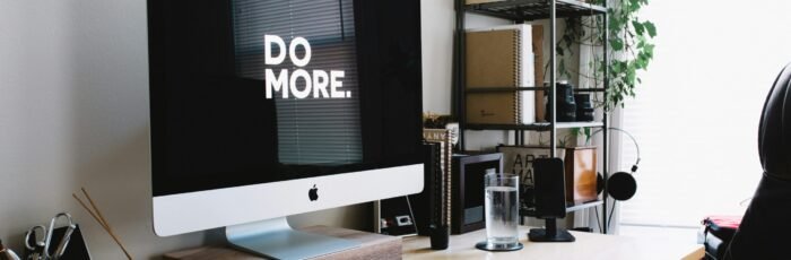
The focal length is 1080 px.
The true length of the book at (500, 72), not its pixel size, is 22 cm.
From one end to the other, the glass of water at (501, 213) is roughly 15 cm.
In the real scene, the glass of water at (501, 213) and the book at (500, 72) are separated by 49 cm, point to point.
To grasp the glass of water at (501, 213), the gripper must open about 6 cm.
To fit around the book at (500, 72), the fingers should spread 16 cm.
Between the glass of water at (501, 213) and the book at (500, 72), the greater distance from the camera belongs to the book.
